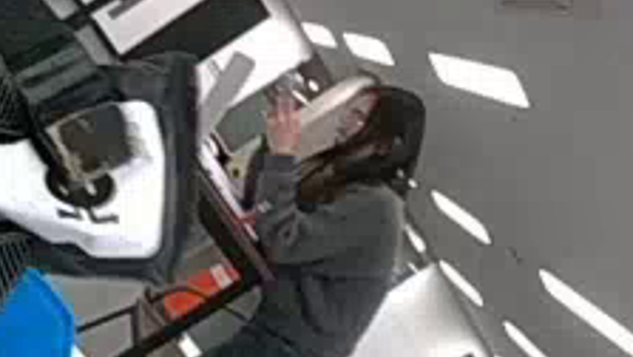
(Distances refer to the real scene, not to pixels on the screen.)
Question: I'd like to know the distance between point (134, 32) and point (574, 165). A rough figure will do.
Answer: Somewhere around 4.8 metres.

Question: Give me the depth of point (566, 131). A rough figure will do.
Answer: 3.9 metres or so.

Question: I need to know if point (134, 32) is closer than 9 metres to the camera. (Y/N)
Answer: Y.

